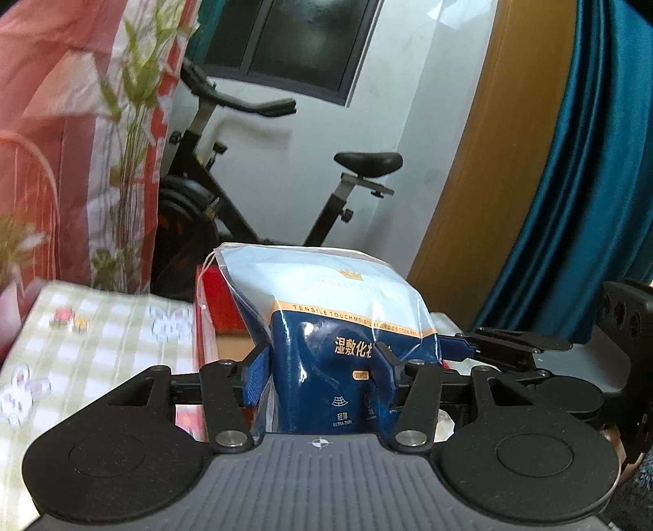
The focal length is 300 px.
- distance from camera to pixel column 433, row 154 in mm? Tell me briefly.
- It's about 961 millimetres away.
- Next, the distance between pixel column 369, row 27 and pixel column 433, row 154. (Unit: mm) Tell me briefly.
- Looks like 721 millimetres.
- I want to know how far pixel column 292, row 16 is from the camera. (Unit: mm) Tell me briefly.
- Maybe 1052 millimetres.
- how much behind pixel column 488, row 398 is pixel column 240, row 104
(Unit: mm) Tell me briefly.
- Something like 646 millimetres.
